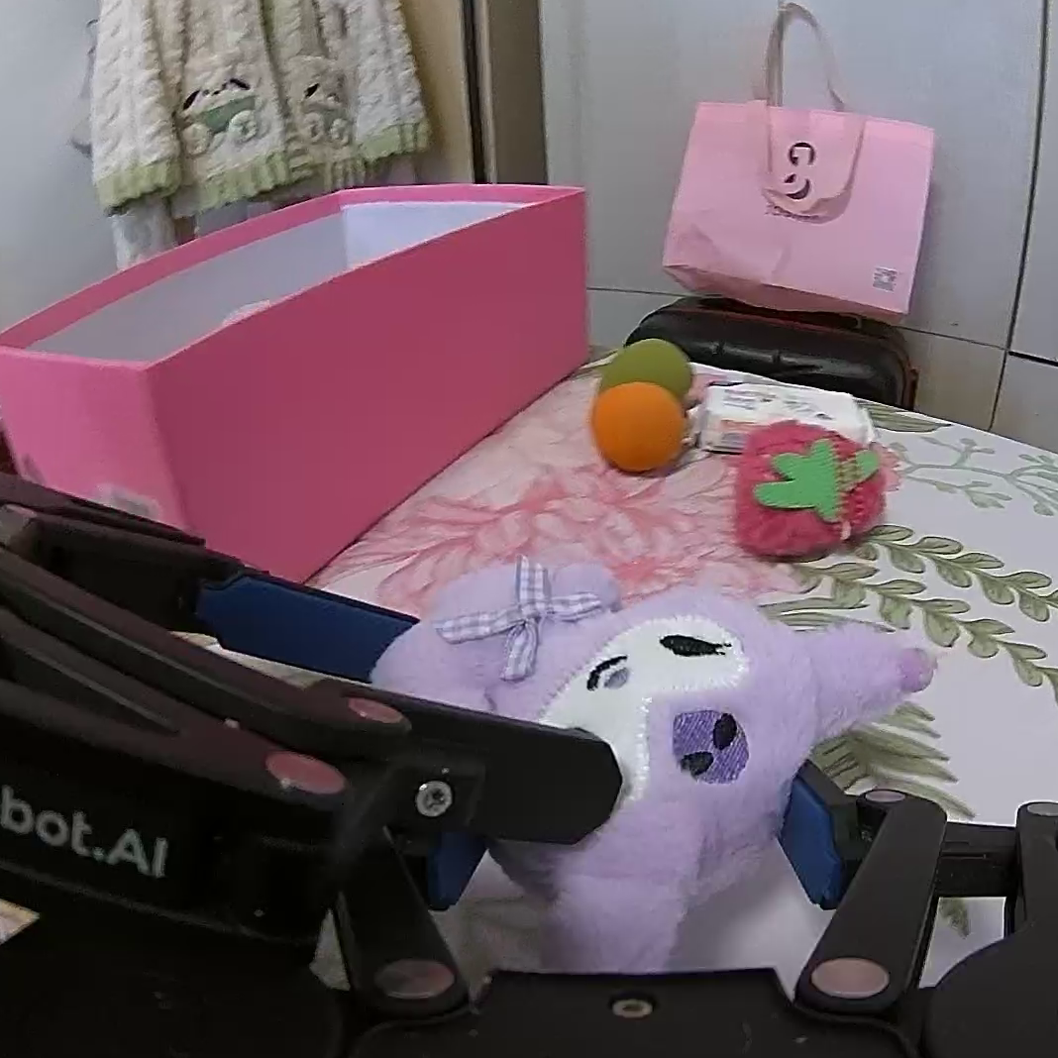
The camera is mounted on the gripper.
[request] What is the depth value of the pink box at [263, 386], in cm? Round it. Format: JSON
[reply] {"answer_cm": 23}
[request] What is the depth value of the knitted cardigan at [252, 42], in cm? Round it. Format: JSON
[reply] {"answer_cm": 73}
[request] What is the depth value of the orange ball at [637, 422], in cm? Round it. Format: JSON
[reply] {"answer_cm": 32}
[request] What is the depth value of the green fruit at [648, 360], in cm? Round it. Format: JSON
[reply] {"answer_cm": 36}
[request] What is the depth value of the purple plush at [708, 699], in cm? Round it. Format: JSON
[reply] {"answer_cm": 12}
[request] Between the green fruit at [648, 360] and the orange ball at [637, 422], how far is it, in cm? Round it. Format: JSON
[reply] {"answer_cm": 6}
